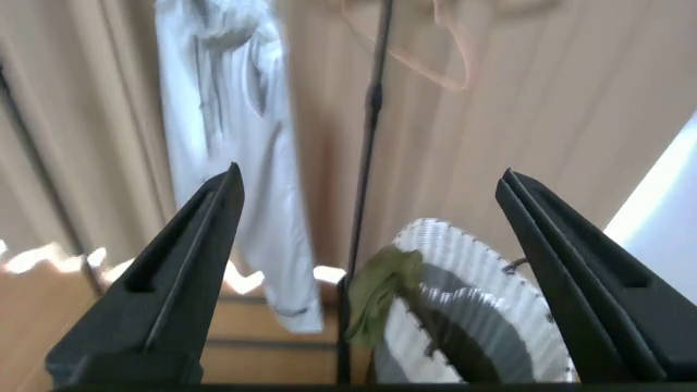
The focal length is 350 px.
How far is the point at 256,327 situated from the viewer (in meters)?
1.040

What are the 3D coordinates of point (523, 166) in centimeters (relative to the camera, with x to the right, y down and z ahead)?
(47.4, -8.2, 94.0)

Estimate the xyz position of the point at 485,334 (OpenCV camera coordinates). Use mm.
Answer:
(348, 345, 878)

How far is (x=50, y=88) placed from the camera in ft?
2.371

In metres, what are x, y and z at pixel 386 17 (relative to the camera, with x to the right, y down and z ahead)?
(0.083, -0.370, 0.725)

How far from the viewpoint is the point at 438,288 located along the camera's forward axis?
960 mm

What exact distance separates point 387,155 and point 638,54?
0.587 m

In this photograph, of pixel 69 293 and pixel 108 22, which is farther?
pixel 69 293

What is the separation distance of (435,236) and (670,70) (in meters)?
0.628

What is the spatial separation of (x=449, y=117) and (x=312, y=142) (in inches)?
13.86

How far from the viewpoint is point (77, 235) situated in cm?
104.6

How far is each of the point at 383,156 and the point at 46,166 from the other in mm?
870

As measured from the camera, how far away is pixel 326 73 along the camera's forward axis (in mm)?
791

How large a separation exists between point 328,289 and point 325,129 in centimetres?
56.0

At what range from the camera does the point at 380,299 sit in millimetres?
688

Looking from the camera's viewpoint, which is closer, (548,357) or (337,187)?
(548,357)

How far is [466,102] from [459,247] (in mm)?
358

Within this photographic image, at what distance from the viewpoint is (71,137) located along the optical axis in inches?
31.45

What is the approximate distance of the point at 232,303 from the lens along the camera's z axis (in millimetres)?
1092

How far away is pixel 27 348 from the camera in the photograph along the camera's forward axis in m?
0.929
